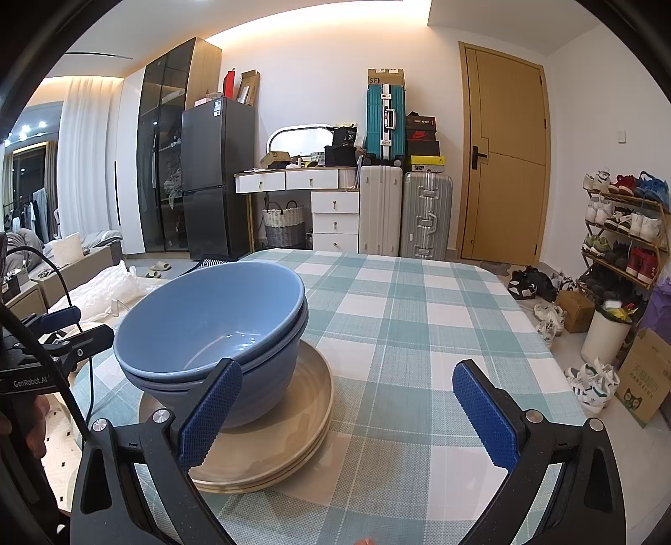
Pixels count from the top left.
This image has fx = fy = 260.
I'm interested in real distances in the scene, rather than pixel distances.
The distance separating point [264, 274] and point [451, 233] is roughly 210.5 centimeters.
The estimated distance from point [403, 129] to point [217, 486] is 183.3 centimeters.
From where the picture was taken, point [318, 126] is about 174.9 centimeters away.
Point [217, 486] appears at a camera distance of 10.9 centimeters.
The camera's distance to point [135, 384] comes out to 10.7 centimeters.
